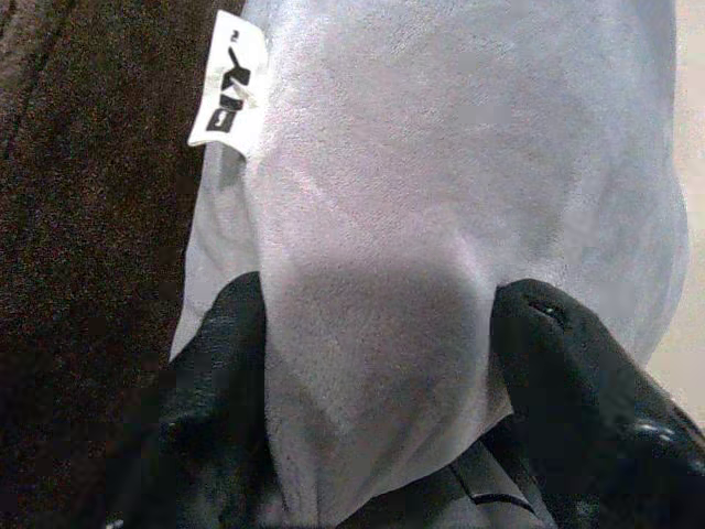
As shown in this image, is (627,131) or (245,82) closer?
(245,82)

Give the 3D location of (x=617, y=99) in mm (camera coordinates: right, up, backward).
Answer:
(66, 42, -112)

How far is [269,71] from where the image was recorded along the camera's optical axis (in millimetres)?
92

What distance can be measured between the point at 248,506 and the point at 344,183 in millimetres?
57

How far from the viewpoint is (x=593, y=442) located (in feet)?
0.202

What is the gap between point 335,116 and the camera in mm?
87

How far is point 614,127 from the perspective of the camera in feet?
0.369

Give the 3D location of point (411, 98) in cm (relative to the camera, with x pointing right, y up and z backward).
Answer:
(1.1, 3.3, -8.9)

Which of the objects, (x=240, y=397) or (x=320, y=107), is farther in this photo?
(x=320, y=107)

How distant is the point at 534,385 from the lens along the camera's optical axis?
0.254 feet

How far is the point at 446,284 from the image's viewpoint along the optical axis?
0.283ft

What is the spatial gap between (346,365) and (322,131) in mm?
44

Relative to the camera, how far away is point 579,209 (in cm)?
10.9

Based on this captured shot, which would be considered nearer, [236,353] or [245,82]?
[236,353]

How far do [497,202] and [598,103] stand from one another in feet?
0.129

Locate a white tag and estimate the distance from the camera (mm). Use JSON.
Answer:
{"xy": [228, 79], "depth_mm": 95}

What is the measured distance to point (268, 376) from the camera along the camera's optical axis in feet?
0.250
